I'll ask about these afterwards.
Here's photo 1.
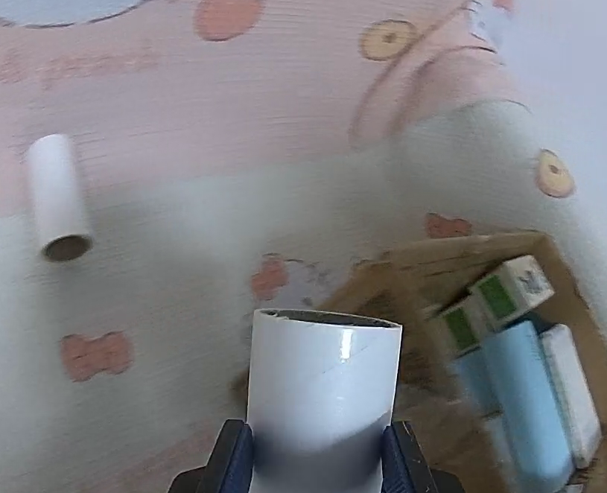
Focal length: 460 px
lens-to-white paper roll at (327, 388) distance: 110 millimeters
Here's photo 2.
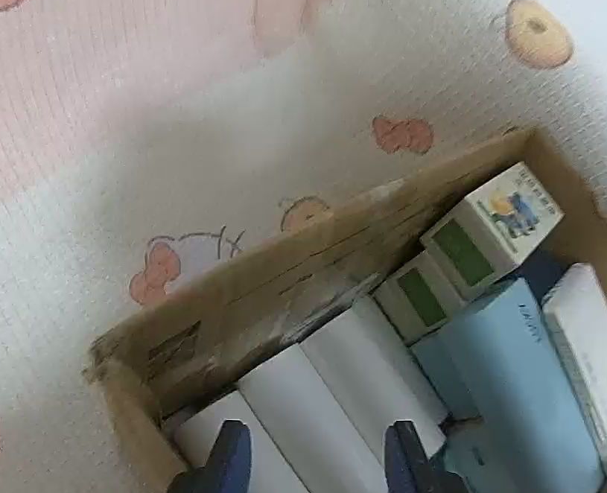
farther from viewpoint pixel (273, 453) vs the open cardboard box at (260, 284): pixel (273, 453)
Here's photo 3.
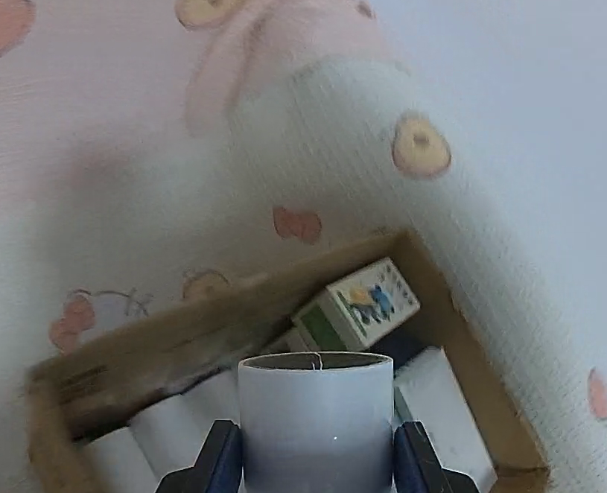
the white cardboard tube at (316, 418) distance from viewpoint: 104 millimeters
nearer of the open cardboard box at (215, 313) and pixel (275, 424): pixel (275, 424)
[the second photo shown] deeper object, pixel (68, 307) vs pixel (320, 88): pixel (320, 88)
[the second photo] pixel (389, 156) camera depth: 388 millimeters
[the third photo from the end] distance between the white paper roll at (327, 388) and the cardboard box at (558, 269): 405 millimeters
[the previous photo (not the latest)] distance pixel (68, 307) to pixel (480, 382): 274 millimeters
